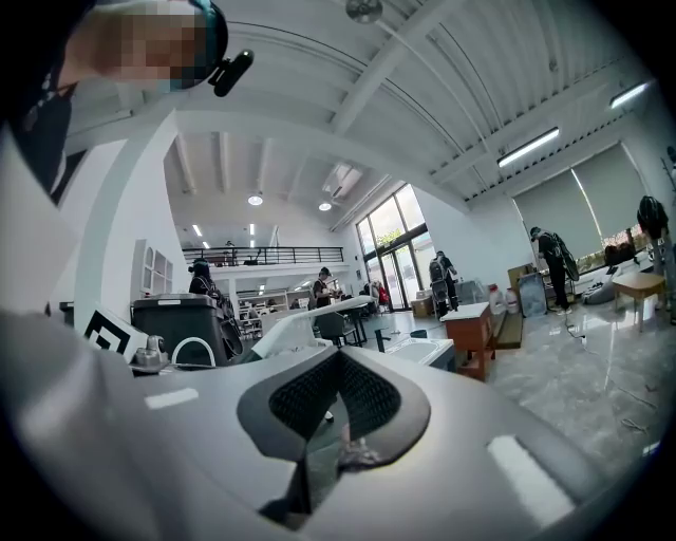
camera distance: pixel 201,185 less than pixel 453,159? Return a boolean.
false

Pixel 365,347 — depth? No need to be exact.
2.5 meters

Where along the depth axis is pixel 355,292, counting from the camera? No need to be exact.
7.5 meters

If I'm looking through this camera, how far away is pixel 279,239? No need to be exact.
6.8 meters

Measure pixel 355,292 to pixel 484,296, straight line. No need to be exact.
5.3 meters

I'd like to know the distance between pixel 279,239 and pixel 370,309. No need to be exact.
5.0 meters

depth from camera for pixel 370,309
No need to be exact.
6.2 meters

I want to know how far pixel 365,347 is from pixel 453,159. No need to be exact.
3.3 meters

